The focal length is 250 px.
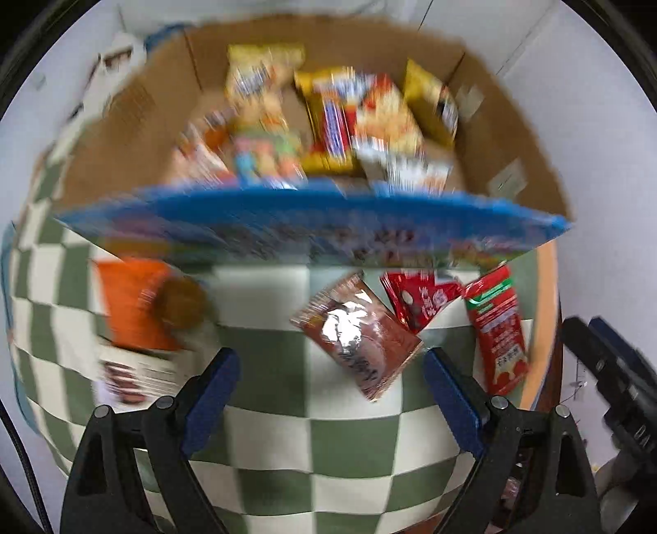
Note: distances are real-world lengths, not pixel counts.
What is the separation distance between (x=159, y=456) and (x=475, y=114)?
32.5cm

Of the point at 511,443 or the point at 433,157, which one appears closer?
the point at 511,443

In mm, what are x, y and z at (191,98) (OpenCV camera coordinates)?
(-157, -212, 209)

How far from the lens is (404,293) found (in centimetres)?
19.0

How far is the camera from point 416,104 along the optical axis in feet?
0.632

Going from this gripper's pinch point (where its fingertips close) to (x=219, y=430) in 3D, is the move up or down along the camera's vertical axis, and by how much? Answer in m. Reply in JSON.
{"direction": "down", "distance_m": 0.098}

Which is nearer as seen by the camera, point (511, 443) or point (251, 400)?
point (511, 443)

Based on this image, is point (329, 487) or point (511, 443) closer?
point (511, 443)

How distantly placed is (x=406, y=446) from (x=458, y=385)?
0.167 metres

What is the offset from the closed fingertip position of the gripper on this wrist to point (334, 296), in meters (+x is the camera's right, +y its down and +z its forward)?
(0.007, -0.022, 0.061)

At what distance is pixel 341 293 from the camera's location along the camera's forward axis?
0.630ft

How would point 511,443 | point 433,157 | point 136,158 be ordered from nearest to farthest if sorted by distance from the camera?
point 511,443
point 136,158
point 433,157

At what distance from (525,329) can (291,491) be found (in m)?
0.287

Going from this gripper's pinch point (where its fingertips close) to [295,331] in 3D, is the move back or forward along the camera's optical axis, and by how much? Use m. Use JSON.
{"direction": "forward", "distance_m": 0.059}

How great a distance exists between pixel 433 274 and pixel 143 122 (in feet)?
0.948

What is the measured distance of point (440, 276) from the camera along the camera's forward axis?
190 mm

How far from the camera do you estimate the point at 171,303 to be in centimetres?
17.7

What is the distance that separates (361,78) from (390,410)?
1.057 ft

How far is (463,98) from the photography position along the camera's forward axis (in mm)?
195

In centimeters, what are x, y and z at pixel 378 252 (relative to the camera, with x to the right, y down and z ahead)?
(3.2, -1.6, 15.1)

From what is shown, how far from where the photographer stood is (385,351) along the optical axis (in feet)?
0.614

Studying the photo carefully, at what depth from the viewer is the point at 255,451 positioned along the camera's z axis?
18.0cm

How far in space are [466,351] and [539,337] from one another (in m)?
0.114

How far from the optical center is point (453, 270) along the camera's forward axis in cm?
19.0

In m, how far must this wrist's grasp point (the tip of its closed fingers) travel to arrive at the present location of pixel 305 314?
0.063

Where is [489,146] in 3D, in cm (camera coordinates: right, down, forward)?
(15.4, -12.5, 17.6)

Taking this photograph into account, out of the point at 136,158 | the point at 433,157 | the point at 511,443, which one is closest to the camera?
the point at 511,443
